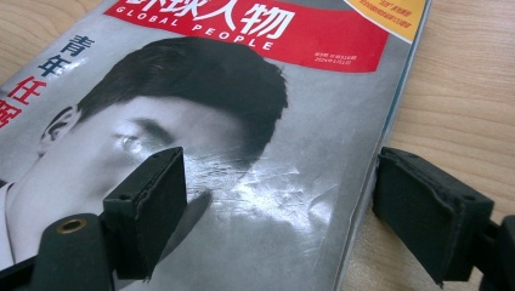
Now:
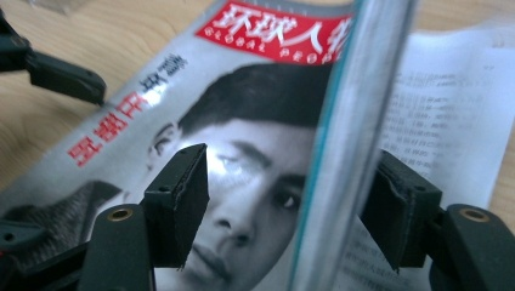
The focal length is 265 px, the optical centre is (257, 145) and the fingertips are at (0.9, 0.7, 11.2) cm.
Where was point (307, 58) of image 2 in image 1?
[219, 32]
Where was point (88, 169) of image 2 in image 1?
out of view
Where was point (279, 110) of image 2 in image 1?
[186, 86]
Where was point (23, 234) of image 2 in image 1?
out of view
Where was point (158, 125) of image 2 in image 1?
[56, 109]
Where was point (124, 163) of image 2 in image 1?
[12, 152]
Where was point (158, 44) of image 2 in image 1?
[65, 25]
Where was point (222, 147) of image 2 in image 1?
[123, 126]
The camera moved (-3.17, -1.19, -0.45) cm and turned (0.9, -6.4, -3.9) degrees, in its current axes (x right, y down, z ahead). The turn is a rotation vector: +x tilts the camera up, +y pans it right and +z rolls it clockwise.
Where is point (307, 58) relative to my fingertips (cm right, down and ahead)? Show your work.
In image 1: (219, 32)
Lens distortion: small
With the camera's turn undone = (219, 32) rotated by (-0.9, 6.4, 3.9) degrees = (256, 36)
Parallax in x = 256 - 307 = -51 px
Pixels from centre = 256 - 257 = -1 px
Depth = (focal length * move right - pixels from centre * move ahead) / parallax = (265 * (-3.17) - (-1) * (-0.45)) / (-51) = (-840.05 - 0.45) / (-51) = -840.5 / (-51) = 16.5 cm
Right of the camera = (x - centre x) * depth / focal length = (307 - 257) * 16.5 / 265 = 3.1 cm
Down from the camera = (y - centre y) * depth / focal length = (58 - 145) * 16.5 / 265 = -5.4 cm
From the fingertips = (right, down, depth) - fingertips = (3.1, -5.4, 16.5) - (0.9, 0.7, 11.2) = (2.2, -6.1, 5.3) cm
Between the fingers? no
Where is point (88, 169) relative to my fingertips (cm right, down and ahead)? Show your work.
In image 1: out of view, so can't triangulate
Estimated depth: about 14.8 cm
Right of the camera = (x - centre x) * depth / focal length = (88 - 257) * 14.8 / 265 = -9.4 cm
Down from the camera = (y - centre y) * depth / focal length = (169 - 145) * 14.8 / 265 = 1.3 cm
From the fingertips = (right, down, depth) - fingertips = (-9.4, 1.3, 14.8) - (0.9, 0.7, 11.2) = (-10.3, 0.6, 3.6) cm
Between the fingers? no
